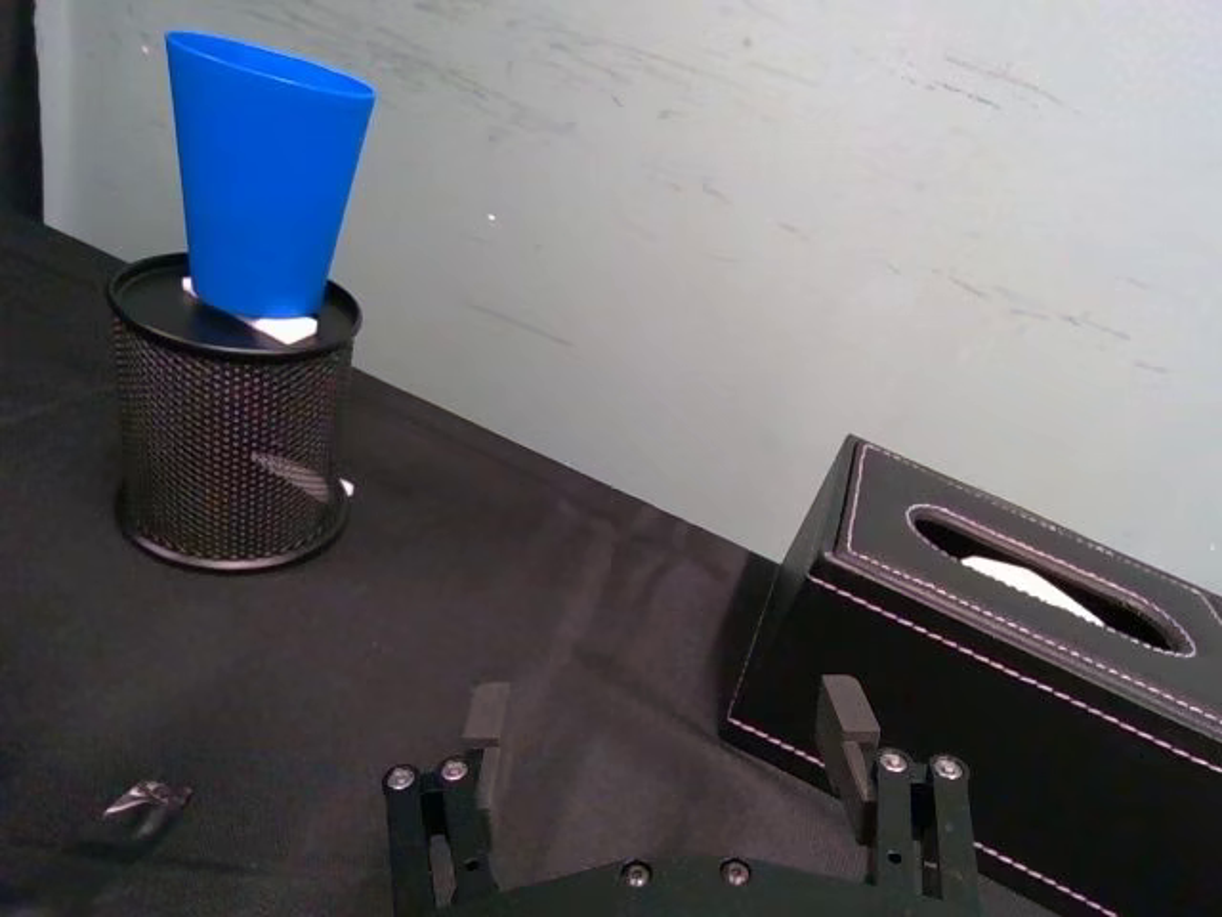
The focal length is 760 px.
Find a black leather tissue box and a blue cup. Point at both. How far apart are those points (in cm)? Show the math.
Black leather tissue box: at (995, 648), depth ~ 24.4 cm
Blue cup: at (268, 174), depth ~ 23.4 cm
Offset in the image plane ~ 27.8 cm
Depth offset = 24.4 - 23.4 = 1.0 cm
Total distance = sqrt(offset in the image plane**2 + depth offset**2) = sqrt(27.8**2 + 1.0**2) = 27.8 cm
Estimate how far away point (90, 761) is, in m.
0.213
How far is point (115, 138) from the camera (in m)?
0.816
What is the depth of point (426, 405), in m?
0.450
